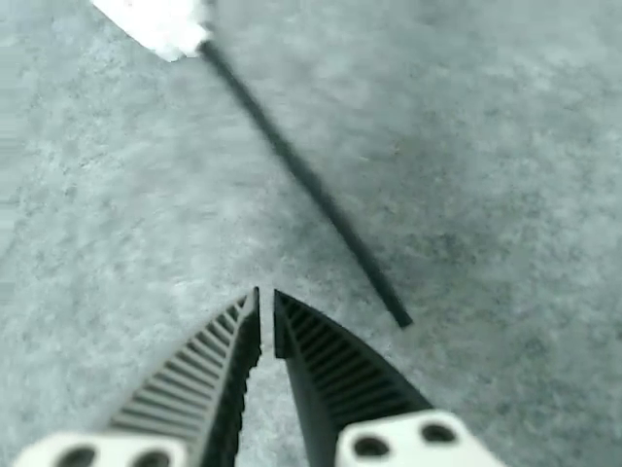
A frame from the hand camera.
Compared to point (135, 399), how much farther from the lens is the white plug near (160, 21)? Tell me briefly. Looks like 5.8 cm.
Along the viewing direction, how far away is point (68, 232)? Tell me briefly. About 15.7 cm from the camera.
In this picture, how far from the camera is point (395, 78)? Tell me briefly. Roughly 13.1 cm.
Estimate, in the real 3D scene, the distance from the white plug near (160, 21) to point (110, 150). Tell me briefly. They're about 4.5 cm apart.
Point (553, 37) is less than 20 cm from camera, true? Yes.
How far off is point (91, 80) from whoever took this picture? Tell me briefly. Point (91, 80) sits about 15.1 cm away.
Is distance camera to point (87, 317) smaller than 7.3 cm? No.
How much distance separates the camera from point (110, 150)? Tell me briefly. Maybe 15.2 cm.
